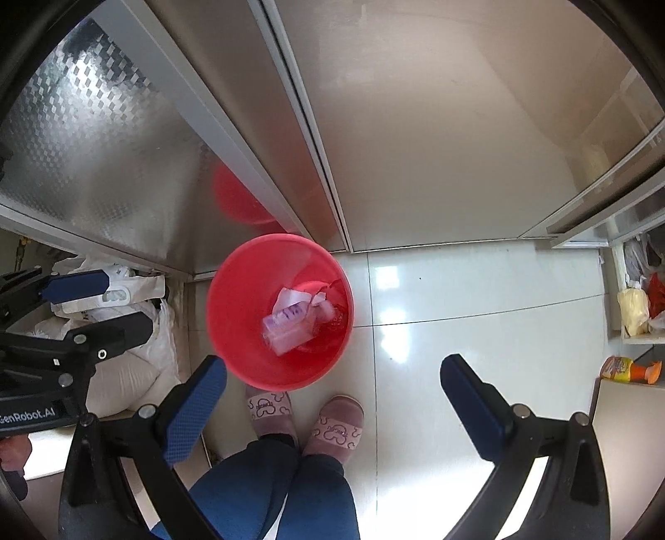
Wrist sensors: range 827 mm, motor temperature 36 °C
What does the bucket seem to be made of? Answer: Red plastic
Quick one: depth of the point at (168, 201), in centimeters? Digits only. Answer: 22.1
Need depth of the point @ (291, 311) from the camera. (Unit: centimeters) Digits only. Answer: 46.0
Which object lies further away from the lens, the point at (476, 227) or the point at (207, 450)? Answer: point at (207, 450)
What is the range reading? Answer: 827 mm
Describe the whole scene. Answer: A red bucket holding a pinkish transparent item sits on a shiny, pale tiled floor in front of smooth, reflective panels. Someone in dark blue trousers and pink slippers stands beside it, with black and blue gripper parts in view. White bags are on the left, and an orange container and some bagged items are on the right.
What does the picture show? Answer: A top-down view of a person in pink slippers standing by a red bucket on a tiled floor, with black gripper jaws at the edges.
